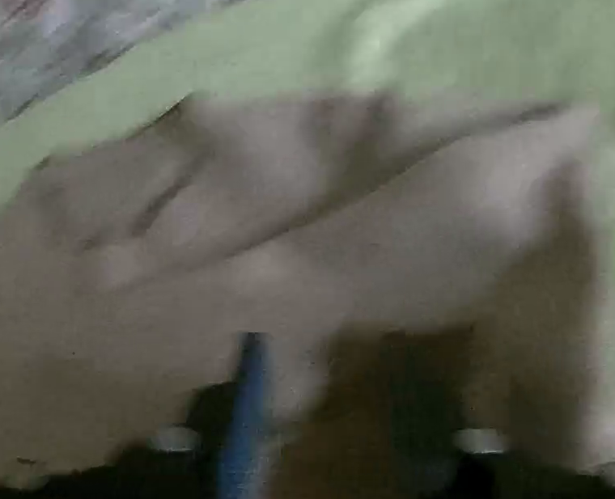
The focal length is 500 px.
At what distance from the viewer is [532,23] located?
0.24 meters

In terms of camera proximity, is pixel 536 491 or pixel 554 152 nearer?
pixel 536 491

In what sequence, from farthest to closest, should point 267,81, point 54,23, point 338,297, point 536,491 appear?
1. point 54,23
2. point 267,81
3. point 338,297
4. point 536,491

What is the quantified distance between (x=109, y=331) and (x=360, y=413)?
13.7cm

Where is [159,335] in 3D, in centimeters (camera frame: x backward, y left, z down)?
(-22.1, 6.9, 4.0)

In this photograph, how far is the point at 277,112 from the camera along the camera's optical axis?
25.3cm

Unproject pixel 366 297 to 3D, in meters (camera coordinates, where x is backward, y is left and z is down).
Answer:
(-0.193, -0.023, 0.019)

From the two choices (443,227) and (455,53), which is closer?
(443,227)

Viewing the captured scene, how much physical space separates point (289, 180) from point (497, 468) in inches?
7.15

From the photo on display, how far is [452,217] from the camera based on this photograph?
7.46 inches

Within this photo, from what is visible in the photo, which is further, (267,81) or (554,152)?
(267,81)

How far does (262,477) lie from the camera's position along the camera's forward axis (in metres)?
0.16

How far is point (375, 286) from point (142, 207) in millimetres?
153

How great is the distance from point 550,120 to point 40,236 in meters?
0.31

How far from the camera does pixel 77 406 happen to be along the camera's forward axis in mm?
211

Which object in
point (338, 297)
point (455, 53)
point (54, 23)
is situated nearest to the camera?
point (338, 297)

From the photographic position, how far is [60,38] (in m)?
0.39

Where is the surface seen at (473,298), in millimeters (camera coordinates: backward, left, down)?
(-173, -60, 18)

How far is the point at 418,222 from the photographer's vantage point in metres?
0.20

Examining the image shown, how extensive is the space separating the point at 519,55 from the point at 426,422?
21.2 centimetres

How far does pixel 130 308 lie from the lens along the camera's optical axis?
0.780 ft

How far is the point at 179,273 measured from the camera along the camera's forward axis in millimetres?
240

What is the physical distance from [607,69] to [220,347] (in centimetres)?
22.4
